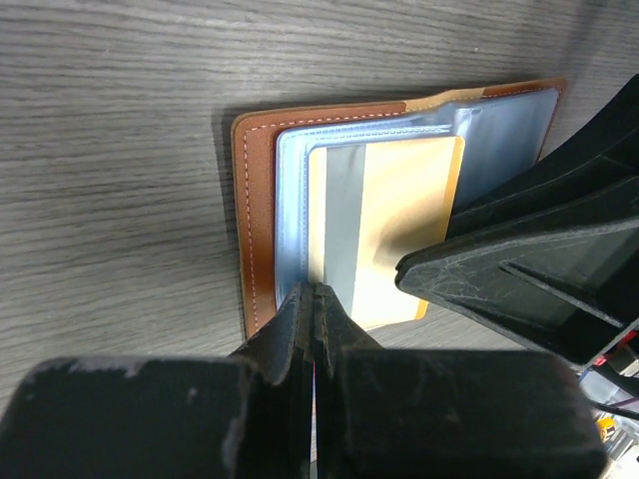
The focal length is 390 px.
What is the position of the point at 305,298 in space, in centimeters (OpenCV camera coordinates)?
(-0.5, 1.8, 12.0)

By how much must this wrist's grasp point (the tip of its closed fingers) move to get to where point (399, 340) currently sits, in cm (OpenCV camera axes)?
(4.8, 3.7, 6.9)

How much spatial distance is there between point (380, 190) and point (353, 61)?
42 millimetres

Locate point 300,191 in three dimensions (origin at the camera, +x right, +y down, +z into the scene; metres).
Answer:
(-0.006, -0.016, 0.123)

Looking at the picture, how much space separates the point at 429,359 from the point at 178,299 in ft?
0.37

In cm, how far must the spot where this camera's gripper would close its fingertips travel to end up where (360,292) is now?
2.1

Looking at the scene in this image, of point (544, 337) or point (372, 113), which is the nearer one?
point (372, 113)

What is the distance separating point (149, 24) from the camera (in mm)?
90

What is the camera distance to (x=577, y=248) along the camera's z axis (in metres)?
0.13

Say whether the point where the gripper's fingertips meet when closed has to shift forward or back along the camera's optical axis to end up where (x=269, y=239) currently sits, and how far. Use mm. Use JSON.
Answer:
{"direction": "back", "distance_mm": 19}

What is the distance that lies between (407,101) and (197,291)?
0.316 feet

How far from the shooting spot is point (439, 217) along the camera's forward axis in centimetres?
14.6

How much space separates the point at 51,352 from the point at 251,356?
76 millimetres

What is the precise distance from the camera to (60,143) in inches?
3.62

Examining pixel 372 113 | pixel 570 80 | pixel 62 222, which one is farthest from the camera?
pixel 570 80

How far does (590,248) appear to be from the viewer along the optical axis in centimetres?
13.4

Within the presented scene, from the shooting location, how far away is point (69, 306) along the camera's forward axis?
11.1 cm

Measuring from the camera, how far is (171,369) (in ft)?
0.11

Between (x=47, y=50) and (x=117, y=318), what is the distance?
76 millimetres

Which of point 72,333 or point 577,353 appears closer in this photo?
point 72,333

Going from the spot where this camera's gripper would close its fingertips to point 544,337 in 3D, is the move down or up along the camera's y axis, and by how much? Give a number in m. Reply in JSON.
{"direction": "down", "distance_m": 0.019}

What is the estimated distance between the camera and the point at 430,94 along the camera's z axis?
14.6cm

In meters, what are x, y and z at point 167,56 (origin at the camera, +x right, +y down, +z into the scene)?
(-0.038, -0.046, 0.095)

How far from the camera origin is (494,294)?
0.14 meters

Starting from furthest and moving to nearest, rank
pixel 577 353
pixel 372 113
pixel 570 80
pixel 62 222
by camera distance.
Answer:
1. pixel 570 80
2. pixel 577 353
3. pixel 372 113
4. pixel 62 222

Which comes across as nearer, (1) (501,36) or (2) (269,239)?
(2) (269,239)

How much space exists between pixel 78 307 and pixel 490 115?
15.9 cm
